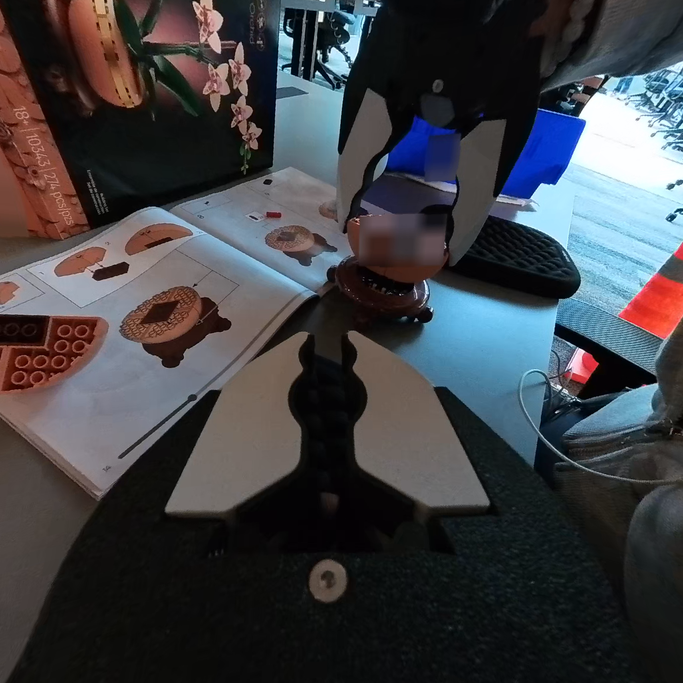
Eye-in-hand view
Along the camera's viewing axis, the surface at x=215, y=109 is 0.31 meters out.
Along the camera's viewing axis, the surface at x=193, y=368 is 0.20 meters out.
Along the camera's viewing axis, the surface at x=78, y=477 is 0.14 meters out.
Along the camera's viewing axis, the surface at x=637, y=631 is 0.15 meters out.
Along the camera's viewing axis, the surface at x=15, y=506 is 0.13 meters out.
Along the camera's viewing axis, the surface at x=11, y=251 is 0.23 meters out.
